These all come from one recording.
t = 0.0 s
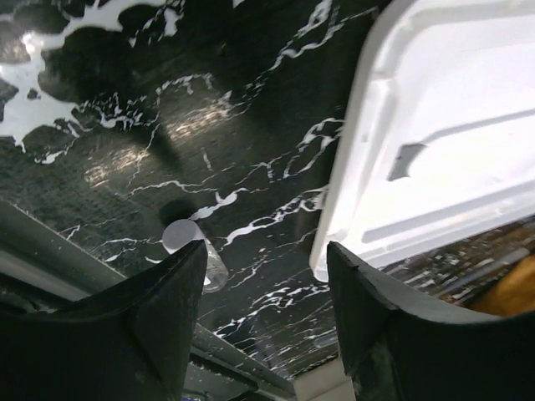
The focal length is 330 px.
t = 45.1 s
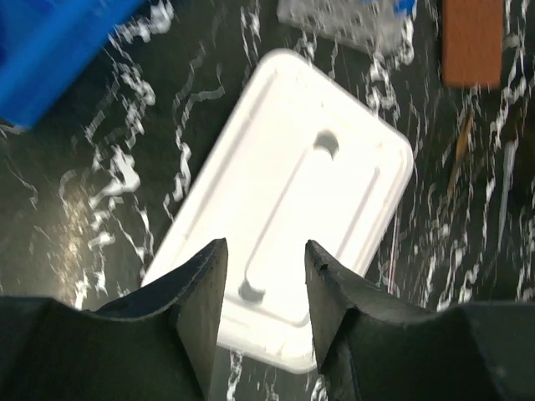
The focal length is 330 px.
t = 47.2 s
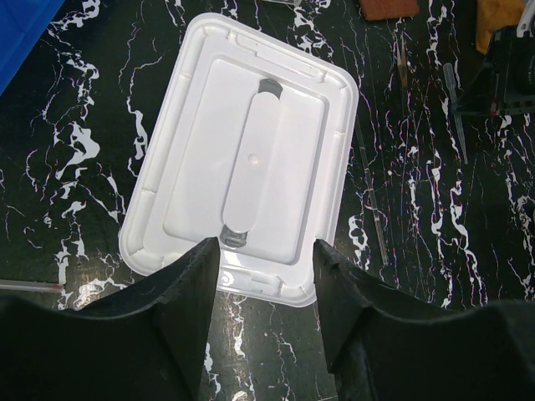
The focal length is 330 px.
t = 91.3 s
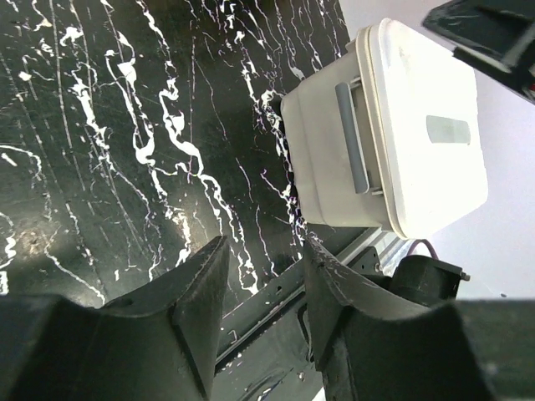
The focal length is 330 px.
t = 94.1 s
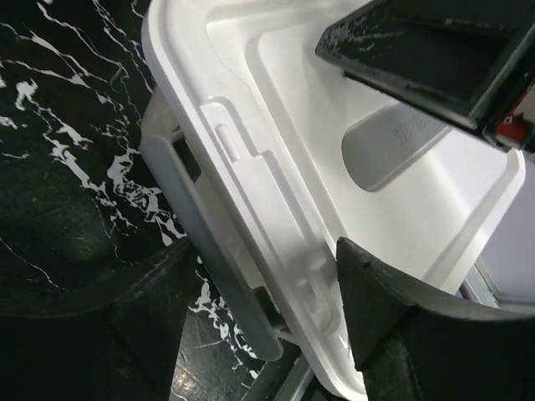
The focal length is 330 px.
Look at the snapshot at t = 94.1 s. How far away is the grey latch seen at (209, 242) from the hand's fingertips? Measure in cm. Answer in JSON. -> {"estimate_cm": 2.6}
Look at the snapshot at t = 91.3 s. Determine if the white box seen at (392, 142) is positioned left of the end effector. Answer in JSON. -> {"estimate": false}
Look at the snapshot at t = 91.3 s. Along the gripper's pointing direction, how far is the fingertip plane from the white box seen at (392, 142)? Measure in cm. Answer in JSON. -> {"estimate_cm": 15.4}
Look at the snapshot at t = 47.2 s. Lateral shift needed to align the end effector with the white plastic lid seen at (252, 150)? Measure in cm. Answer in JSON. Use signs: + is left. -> {"left_cm": 1.8}
